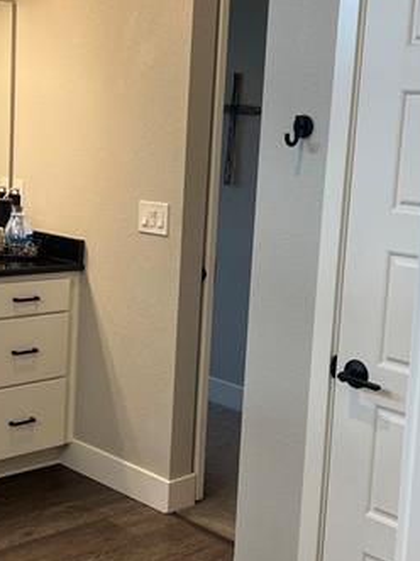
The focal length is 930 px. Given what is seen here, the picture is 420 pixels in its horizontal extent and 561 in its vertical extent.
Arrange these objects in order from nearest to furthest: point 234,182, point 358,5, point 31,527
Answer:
point 358,5, point 31,527, point 234,182

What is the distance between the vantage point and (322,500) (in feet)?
7.54

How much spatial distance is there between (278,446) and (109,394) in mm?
1532

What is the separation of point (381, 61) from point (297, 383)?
814 millimetres

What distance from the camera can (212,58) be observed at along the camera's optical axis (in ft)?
11.3

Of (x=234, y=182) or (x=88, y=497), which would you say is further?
(x=234, y=182)

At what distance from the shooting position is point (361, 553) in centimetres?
224

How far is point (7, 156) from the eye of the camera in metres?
4.16

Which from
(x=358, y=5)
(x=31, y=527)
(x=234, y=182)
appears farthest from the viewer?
(x=234, y=182)

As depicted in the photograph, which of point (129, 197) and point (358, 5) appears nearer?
point (358, 5)

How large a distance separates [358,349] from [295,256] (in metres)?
0.29

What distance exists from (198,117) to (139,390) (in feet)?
3.60

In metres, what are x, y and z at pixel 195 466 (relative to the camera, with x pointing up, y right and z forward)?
(-0.74, -0.06, 3.69)

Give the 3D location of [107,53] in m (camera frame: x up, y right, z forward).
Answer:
(0.91, -0.41, 3.66)

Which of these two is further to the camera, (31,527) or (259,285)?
(31,527)

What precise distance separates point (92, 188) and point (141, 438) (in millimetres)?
1032

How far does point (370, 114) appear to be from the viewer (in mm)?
2121

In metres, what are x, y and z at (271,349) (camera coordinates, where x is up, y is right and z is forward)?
(-0.18, 0.16, 2.40)

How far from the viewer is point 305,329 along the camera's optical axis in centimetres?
232

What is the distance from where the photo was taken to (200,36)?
3.37m

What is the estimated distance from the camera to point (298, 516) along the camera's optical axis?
7.76 ft

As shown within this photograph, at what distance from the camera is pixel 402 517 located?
0.76 metres

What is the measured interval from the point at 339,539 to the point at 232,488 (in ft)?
5.51
